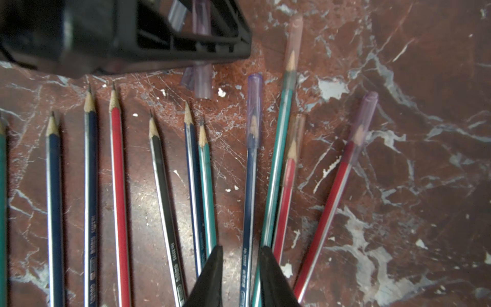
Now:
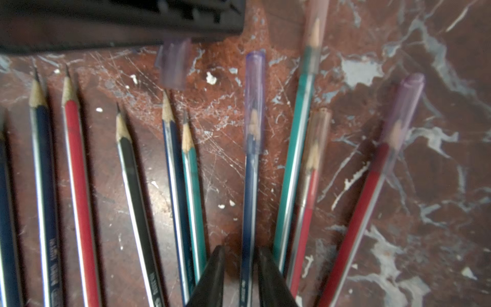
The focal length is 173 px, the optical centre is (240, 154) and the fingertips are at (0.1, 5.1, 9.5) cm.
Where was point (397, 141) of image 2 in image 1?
[359, 140]
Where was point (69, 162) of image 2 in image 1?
[112, 154]
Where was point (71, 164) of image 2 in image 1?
[113, 156]
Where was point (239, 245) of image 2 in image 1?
[241, 221]
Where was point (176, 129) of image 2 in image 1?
[194, 130]
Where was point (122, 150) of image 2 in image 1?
[153, 145]
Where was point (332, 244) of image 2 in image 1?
[314, 220]
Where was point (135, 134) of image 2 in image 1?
[162, 134]
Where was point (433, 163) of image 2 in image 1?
[388, 157]
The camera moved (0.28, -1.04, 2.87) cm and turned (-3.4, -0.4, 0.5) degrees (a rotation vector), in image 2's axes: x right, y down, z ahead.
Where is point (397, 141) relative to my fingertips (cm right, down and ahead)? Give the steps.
In image 1: (359, 140)
Lens distortion: small
Corrected for the turn = (359, 140) rotated by (3.4, 0.4, -0.5) degrees = (361, 128)
Disparity in x = 361 - 397 = -36 px
Pixels from centre = 361 - 240 = 121 px
Depth = (focal length * move right - pixels from centre * move ahead) / disparity = (173 * 0.28 - 121 * 2.87) / (-36) = (48.44 - 347.27) / (-36) = -298.83 / (-36) = 8.3 cm
Right of the camera = (x - centre x) * depth / focal length = (397 - 240) * 8.3 / 173 = 7.5 cm
Down from the camera = (y - centre y) * depth / focal length = (141 - 154) * 8.3 / 173 = -0.6 cm
From the fingertips = (right, down, depth) - fingertips = (7.5, -0.6, 8.3) - (0.1, 5.1, 9.5) = (7.4, -5.7, -1.2) cm
Would closing now pinch that exact spot? no
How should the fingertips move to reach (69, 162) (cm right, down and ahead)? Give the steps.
In image 1: (112, 154)
Lens distortion: small
Corrected for the turn = (112, 154) rotated by (3.4, 0.4, -0.5) degrees = (114, 145)
Disparity in x = 114 - 69 = 45 px
Pixels from centre = 114 - 240 = -126 px
Depth = (focal length * move right - pixels from centre * move ahead) / disparity = (173 * 0.28 - (-126) * 2.87) / 45 = (48.44 - (-361.62)) / 45 = 410.06 / 45 = 9.1 cm
Right of the camera = (x - centre x) * depth / focal length = (69 - 240) * 9.1 / 173 = -9.0 cm
Down from the camera = (y - centre y) * depth / focal length = (162 - 154) * 9.1 / 173 = 0.4 cm
From the fingertips = (right, down, depth) - fingertips = (-9.0, 0.4, 9.1) - (0.1, 5.1, 9.5) = (-9.1, -4.7, -0.4) cm
Would closing now pinch that exact spot? no
